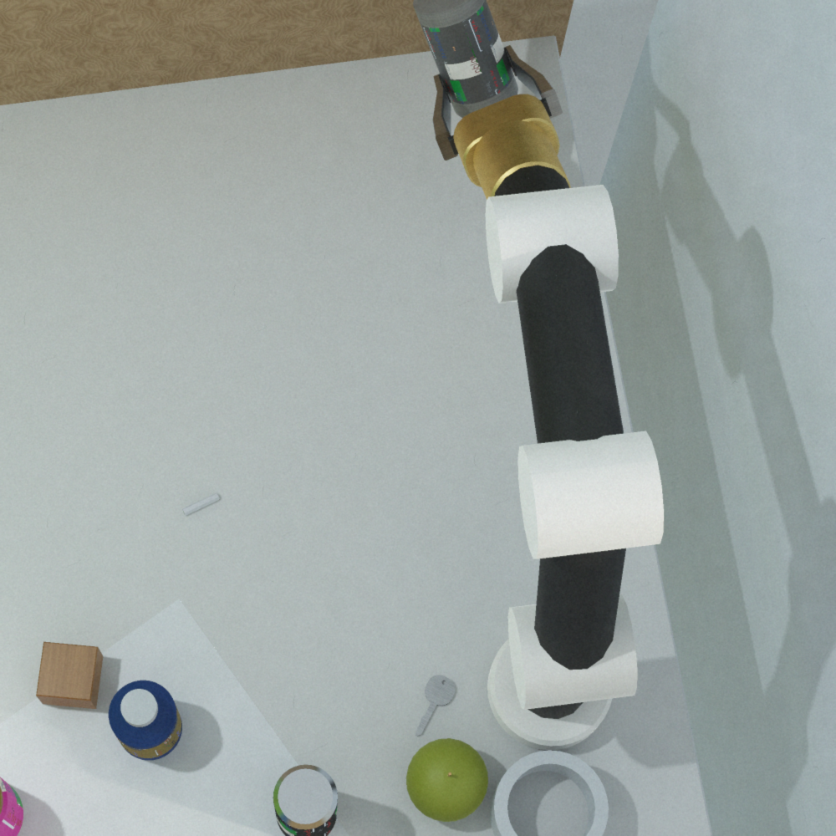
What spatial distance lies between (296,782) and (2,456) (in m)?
0.439

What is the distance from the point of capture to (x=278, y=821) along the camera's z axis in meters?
1.796

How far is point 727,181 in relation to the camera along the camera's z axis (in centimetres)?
193.0

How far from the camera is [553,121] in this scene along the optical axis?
2.070 metres

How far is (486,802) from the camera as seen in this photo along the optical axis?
1.877 meters

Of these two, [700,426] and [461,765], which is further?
[700,426]

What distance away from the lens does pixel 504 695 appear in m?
1.870

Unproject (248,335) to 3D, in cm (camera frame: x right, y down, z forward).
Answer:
(-15.9, -7.7, 199.3)

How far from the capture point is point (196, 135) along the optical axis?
2049 millimetres

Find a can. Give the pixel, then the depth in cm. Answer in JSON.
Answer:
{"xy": [305, 802], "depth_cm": 173.8}

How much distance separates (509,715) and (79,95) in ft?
2.393

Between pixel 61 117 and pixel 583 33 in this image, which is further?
pixel 583 33

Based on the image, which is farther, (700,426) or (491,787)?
(700,426)

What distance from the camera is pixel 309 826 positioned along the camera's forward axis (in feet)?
5.690

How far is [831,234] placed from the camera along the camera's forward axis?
1.633m

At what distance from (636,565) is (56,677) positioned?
532 mm

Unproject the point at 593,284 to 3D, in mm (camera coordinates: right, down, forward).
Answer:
(135, -102, 1626)

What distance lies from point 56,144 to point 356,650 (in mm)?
571
